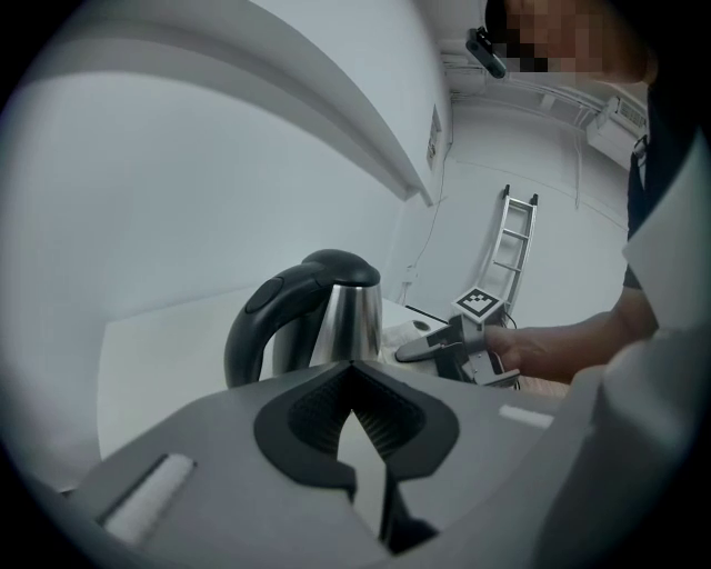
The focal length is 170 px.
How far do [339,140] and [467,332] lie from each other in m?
0.777

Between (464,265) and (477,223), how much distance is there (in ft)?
1.731

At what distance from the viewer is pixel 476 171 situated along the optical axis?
61.64 inches

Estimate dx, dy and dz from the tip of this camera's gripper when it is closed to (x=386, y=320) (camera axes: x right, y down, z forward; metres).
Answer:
(0.099, 0.069, 0.414)

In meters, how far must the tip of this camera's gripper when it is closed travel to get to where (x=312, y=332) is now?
0.059

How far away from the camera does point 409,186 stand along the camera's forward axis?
1345mm

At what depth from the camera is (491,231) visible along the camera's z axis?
64.23 inches

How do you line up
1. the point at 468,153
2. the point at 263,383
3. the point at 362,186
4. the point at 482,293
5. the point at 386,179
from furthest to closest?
the point at 468,153, the point at 386,179, the point at 362,186, the point at 482,293, the point at 263,383

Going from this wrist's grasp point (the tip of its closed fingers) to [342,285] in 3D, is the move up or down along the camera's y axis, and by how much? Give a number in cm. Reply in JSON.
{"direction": "up", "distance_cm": 5.1}

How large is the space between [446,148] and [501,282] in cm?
183.7

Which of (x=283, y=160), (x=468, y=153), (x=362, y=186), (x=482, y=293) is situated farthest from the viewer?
(x=468, y=153)

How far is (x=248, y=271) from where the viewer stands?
49.0 centimetres

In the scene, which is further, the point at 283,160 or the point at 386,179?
the point at 386,179

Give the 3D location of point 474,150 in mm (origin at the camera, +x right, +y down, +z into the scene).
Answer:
(1539, -1664, 1502)

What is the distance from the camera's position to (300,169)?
0.498m

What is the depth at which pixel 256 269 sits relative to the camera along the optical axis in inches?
20.15

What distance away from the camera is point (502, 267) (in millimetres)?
1656

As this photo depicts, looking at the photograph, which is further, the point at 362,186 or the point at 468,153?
the point at 468,153

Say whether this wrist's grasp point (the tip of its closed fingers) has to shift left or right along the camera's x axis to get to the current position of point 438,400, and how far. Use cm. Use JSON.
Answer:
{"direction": "right", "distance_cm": 2.8}

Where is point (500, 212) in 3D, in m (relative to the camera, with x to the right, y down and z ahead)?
(1.769, -0.837, 1.538)

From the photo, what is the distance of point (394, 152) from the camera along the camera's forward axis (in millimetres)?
775

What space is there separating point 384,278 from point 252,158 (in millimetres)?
1416

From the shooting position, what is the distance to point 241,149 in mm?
324

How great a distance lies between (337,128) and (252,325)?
2.516 feet

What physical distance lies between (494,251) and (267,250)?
2.208 metres

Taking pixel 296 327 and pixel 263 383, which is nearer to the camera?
pixel 263 383

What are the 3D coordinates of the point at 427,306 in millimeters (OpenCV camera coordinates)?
(1006, 318, 2142)
